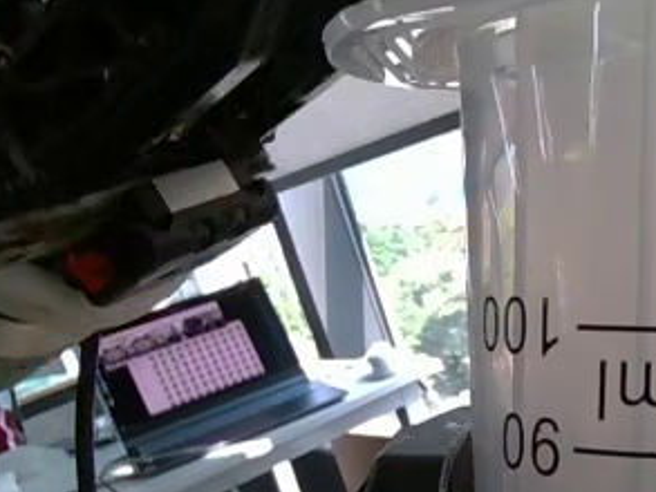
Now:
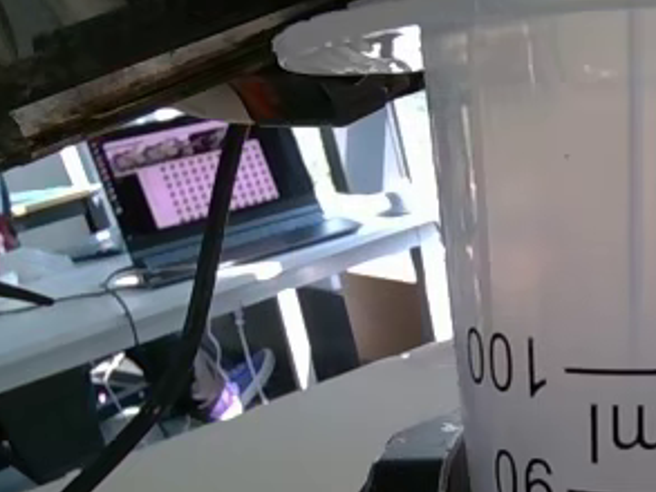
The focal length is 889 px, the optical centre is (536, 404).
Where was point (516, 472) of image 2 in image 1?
moved
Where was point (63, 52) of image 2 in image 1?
moved
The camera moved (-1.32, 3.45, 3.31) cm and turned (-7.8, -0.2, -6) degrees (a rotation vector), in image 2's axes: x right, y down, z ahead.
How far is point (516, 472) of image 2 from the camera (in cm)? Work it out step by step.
Match in image 1: it moved, so can't triangulate
Estimated depth ≈ 7.7 cm
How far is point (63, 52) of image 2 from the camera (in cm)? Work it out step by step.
Match in image 1: it moved, so can't triangulate
Estimated depth ≈ 9.4 cm
